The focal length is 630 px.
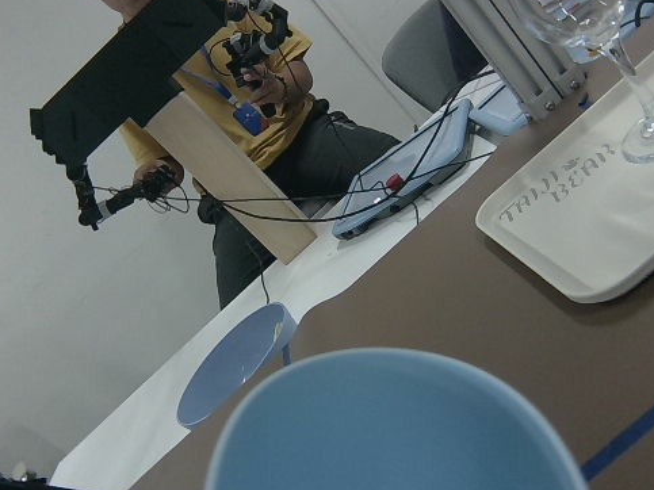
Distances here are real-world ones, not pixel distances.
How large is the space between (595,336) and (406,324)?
0.638 feet

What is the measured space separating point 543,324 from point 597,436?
0.104 meters

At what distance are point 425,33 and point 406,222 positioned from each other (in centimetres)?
84.4

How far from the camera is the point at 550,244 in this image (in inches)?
18.57

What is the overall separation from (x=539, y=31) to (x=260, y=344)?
58.7 centimetres

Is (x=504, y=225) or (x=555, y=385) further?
(x=504, y=225)

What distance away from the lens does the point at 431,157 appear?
106.6 cm

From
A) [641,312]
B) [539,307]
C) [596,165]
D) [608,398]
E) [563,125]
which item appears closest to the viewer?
[608,398]

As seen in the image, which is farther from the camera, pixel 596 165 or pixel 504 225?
pixel 504 225

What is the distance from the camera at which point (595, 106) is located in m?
0.556

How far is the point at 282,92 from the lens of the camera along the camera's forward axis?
5.023 feet

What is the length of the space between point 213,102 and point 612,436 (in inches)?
60.34

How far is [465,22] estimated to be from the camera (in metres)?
0.611

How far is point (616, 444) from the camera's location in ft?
1.019

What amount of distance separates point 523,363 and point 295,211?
0.916 metres

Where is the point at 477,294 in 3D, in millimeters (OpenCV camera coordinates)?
(119, 39, 498)

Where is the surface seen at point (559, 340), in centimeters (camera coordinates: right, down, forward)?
(14.5, 5.9, 39.2)

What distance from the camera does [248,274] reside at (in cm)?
150.9

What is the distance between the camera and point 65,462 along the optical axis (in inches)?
56.71

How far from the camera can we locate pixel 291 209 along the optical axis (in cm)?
128.1

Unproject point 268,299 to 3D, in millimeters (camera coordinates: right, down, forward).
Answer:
(-109, 102, 1185)

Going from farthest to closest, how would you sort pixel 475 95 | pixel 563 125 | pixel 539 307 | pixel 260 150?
pixel 260 150
pixel 475 95
pixel 563 125
pixel 539 307

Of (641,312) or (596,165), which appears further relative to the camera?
(596,165)
